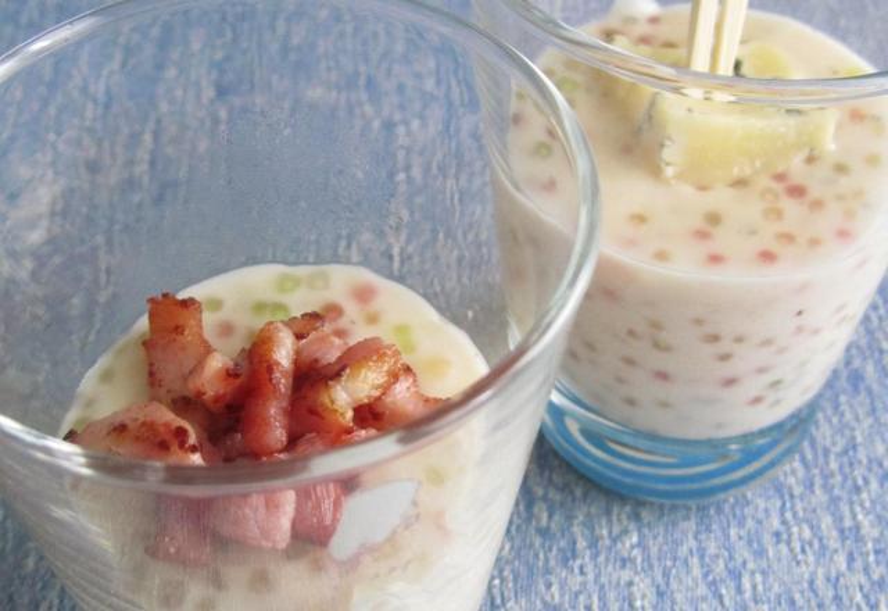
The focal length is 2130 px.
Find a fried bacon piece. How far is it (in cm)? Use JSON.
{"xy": [268, 389], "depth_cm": 31.5}
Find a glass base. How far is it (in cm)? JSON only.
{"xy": [665, 456], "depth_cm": 37.8}
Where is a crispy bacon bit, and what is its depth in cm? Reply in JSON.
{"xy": [143, 435], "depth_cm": 30.3}
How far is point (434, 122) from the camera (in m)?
0.344
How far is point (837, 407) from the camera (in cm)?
39.1
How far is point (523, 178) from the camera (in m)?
0.340
